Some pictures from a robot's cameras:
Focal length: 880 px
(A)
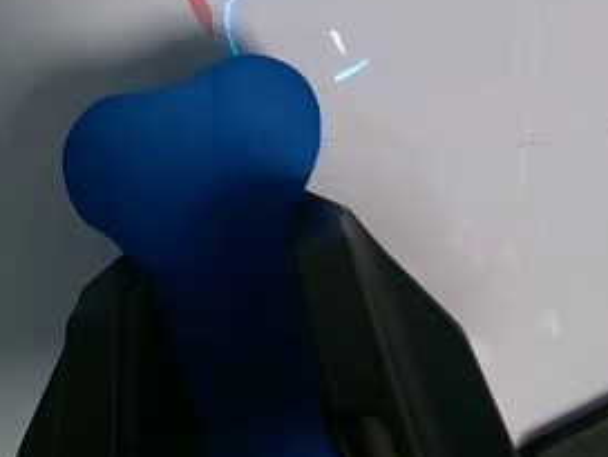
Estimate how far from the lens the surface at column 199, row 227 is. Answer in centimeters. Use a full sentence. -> The surface at column 199, row 227 lies at roughly 13.0 cm from the camera.
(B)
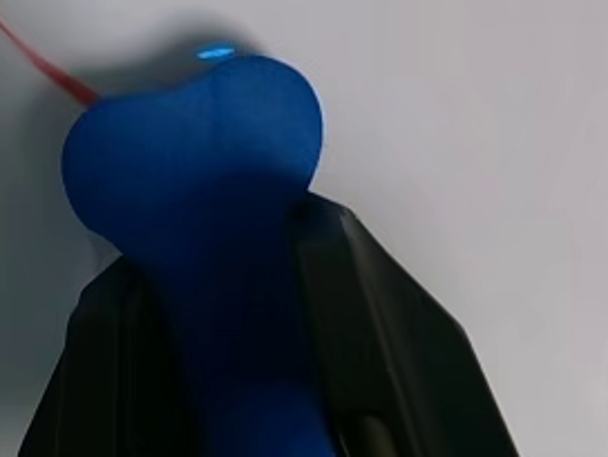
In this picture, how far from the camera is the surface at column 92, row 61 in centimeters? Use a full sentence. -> The distance between the lens and the surface at column 92, row 61 is 14.4 cm.
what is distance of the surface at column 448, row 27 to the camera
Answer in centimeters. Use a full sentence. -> The depth of the surface at column 448, row 27 is 14.7 cm.
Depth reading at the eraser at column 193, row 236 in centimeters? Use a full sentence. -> The estimated depth of the eraser at column 193, row 236 from the camera is 13.0 cm.
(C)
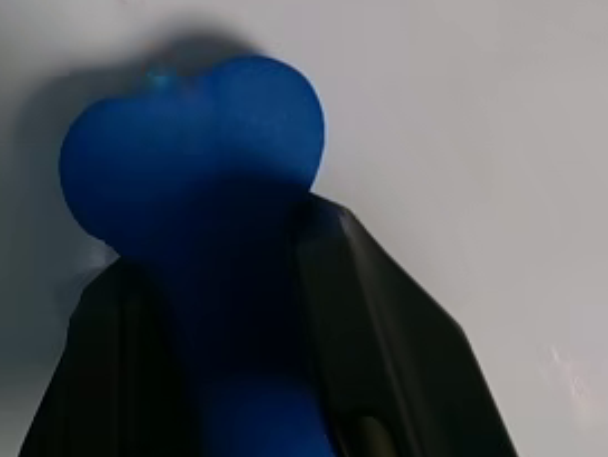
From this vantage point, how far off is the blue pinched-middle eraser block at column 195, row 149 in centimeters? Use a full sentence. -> The image puts the blue pinched-middle eraser block at column 195, row 149 at a depth of 13.0 cm.
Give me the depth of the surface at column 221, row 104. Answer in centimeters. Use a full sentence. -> Seen from the camera, the surface at column 221, row 104 lies at a depth of 13.4 cm.
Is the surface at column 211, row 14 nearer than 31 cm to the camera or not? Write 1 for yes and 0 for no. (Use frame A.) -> 1
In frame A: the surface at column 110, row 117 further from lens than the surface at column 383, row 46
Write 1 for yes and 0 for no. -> 0
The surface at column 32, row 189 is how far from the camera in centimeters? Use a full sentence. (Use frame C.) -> The scene depth at the surface at column 32, row 189 is 14.9 cm.
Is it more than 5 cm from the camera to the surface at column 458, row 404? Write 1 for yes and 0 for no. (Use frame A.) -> 1
